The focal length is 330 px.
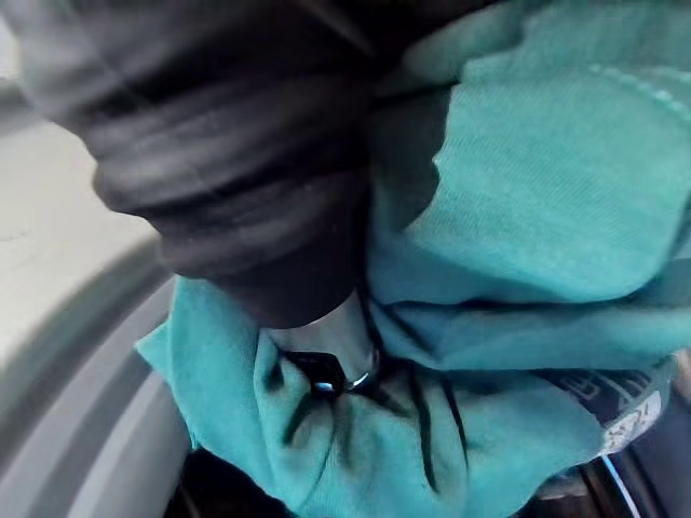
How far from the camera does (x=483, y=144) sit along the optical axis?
62 millimetres

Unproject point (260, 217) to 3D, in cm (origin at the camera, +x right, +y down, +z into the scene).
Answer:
(-1.5, -1.0, 6.4)

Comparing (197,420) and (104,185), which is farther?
(197,420)

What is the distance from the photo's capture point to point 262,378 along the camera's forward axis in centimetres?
7.9

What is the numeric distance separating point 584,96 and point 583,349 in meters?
0.055

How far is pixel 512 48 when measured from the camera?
6.3 cm

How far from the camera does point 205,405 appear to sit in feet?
0.270

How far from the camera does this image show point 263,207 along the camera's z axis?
0.208 ft

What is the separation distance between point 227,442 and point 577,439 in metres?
0.091

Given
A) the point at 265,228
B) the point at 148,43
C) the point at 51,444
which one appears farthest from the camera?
the point at 51,444

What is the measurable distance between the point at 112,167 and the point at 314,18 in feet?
0.141

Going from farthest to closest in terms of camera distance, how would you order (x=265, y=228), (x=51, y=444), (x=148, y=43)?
1. (x=51, y=444)
2. (x=265, y=228)
3. (x=148, y=43)

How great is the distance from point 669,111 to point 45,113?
0.352 feet

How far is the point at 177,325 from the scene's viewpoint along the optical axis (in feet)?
0.271

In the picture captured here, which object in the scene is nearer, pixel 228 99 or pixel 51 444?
pixel 228 99

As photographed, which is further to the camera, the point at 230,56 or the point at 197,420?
the point at 197,420

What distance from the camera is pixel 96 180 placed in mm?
63

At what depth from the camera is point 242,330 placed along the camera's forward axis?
82 millimetres

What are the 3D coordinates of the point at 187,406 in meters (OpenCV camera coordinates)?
(-0.038, 0.035, 0.083)

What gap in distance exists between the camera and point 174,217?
6.5cm

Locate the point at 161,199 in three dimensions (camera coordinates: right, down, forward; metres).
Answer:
(-0.033, -0.013, 0.061)

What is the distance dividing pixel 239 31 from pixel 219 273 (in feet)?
0.146
